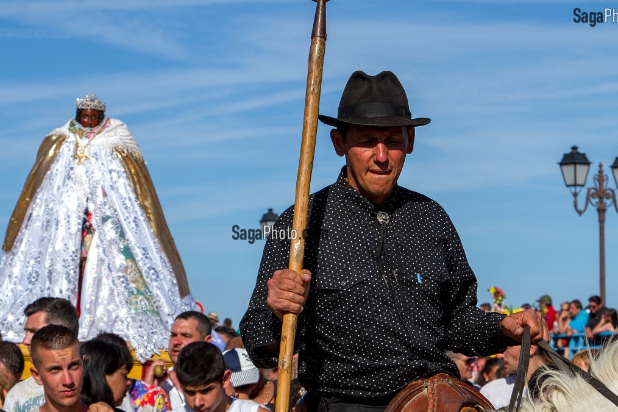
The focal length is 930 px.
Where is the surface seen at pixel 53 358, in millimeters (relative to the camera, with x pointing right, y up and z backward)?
(-1358, -810, -4894)

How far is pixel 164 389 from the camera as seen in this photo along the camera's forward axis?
8.87 metres

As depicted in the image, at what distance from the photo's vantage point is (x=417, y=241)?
3.96 m

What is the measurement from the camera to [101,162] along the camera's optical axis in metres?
14.2

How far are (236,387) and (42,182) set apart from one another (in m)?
7.43

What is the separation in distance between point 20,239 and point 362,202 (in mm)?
11085

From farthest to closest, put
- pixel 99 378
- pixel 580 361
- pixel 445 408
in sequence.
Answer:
1. pixel 99 378
2. pixel 580 361
3. pixel 445 408

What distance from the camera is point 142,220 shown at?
14.2 metres

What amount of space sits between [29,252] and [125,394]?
8.07 metres

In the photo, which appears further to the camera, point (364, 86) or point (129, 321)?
point (129, 321)

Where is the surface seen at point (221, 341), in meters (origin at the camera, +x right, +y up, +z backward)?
(-1.04, -1.61, -10.99)

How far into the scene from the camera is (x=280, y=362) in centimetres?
354

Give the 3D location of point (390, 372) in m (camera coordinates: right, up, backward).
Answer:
(0.33, -0.67, -3.74)

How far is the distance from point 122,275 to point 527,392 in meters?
10.8

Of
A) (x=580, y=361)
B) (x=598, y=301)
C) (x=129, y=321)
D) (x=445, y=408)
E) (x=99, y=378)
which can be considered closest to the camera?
(x=445, y=408)

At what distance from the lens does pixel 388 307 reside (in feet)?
12.3

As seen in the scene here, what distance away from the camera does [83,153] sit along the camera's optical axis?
46.5 feet

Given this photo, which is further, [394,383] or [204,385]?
[204,385]

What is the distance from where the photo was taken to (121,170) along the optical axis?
46.8ft

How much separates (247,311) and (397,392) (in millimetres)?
737

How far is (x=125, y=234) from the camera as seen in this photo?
1417 cm

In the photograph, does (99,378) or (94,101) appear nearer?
(99,378)

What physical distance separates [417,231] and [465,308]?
393 mm
